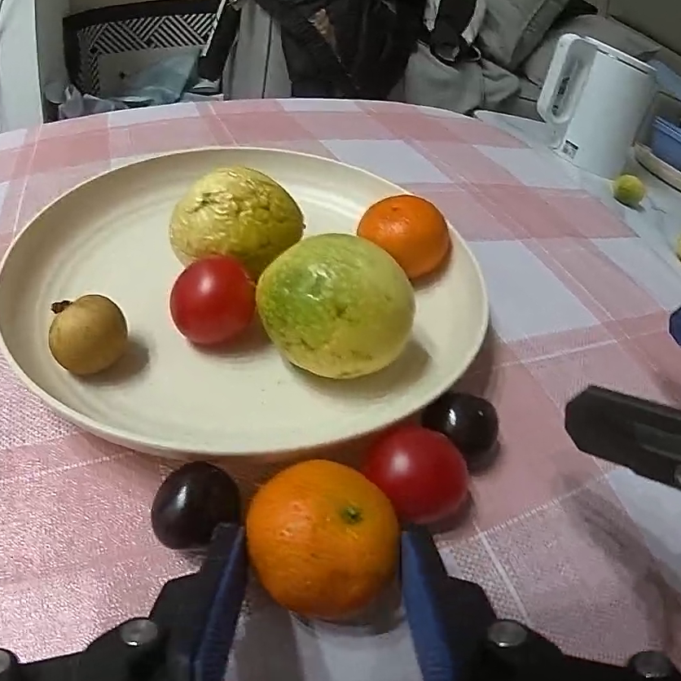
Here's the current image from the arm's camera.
<question>Suppose the white kettle gets carried past the orange located at (x=320, y=527) to its far side. Would it go left or right across the image?</question>
<answer>Left.</answer>
<question>Starting above the white kettle, does the gripper need to move left in the image to reach the tomato located at (x=212, y=299)?</question>
<answer>Yes.</answer>
<question>If the lens is focused on the orange located at (x=320, y=527), should I tell the photographer to turn the focus nearer or farther to sharpen the tomato located at (x=212, y=299)?</question>
<answer>Farther.</answer>
<question>Which sideways nudge to the tomato located at (x=212, y=299) is the risky one with the orange located at (x=320, y=527) nearby, left or right from the camera's view?</question>
<answer>Right.</answer>
<question>If they were matching objects, which would take up more pixels in this wrist-camera shot, the white kettle or the orange located at (x=320, y=527)?</question>
<answer>The orange.</answer>
